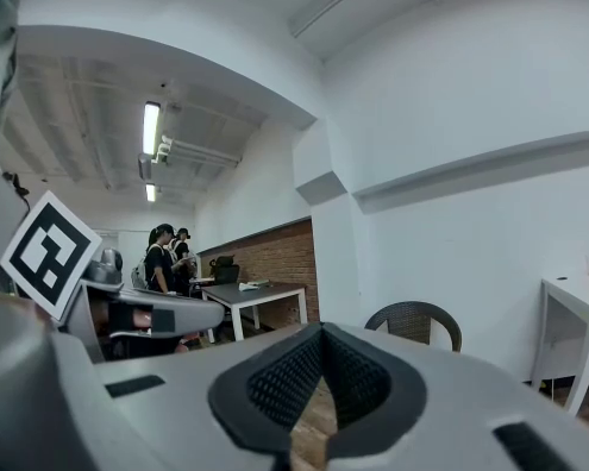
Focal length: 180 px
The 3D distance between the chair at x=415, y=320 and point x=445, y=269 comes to 0.375 metres.
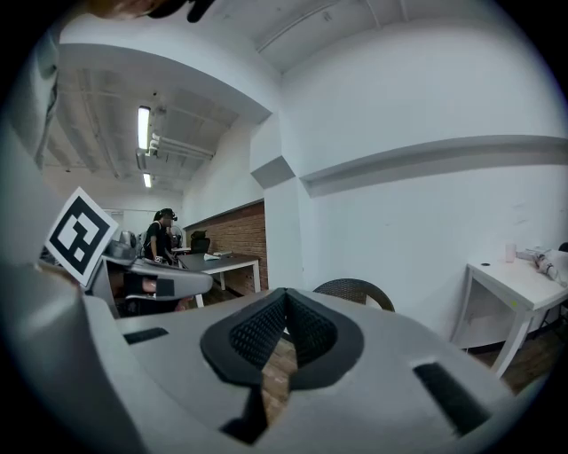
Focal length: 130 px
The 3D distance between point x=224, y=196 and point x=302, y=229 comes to 1.541 metres.
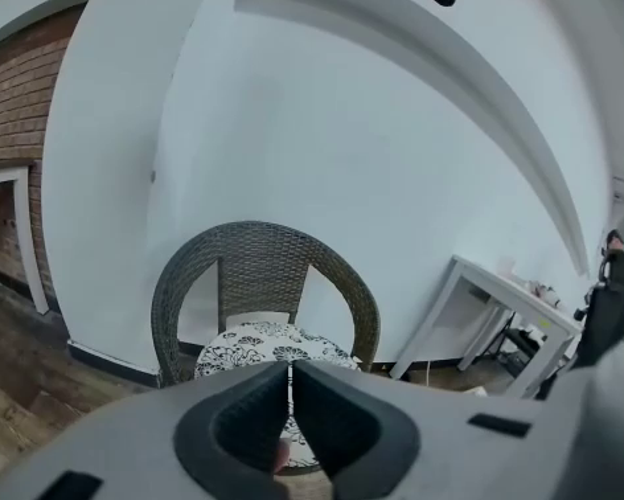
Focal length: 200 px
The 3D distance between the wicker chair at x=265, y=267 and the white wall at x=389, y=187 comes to 0.498 metres.
